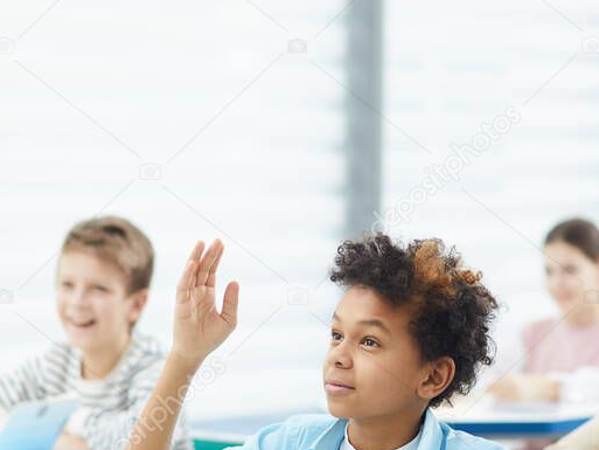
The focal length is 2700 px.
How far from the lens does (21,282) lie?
827 centimetres

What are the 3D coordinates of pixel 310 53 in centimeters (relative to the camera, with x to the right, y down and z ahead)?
(4, -61, 965)

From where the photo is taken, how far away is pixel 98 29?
27.8 feet

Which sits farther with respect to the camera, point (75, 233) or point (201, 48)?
point (201, 48)

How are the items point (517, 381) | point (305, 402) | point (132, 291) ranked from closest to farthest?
point (132, 291) → point (517, 381) → point (305, 402)

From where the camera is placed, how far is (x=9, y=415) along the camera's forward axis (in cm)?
582

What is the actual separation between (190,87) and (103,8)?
0.54 m

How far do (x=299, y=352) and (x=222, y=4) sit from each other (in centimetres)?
132

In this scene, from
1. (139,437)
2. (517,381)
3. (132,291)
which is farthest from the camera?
(517,381)

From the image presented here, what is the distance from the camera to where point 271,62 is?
30.7ft

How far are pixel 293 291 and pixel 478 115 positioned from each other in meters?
1.41

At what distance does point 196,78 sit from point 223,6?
0.29 m

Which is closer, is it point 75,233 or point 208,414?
point 75,233

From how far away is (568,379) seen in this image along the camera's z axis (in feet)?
26.2

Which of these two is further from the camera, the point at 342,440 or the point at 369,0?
the point at 369,0

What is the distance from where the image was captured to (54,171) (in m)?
8.38

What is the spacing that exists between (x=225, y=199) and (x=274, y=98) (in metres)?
0.47

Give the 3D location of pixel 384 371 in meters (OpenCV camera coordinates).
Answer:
(0.11, 0.20, 3.61)

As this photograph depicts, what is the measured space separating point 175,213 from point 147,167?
24 cm

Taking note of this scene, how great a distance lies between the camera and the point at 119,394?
20.5ft

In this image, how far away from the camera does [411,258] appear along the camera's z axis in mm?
3690

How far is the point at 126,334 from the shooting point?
21.1 ft

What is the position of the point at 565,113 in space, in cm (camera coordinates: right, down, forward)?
(111, -46, 1122)
